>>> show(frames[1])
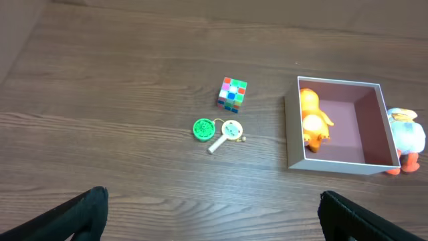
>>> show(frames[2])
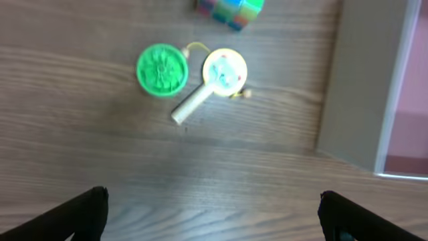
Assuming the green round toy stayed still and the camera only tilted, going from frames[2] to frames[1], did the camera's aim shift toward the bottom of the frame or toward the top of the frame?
Toward the top of the frame
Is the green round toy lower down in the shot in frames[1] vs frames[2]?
Yes
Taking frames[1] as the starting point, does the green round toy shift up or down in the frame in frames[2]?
Up
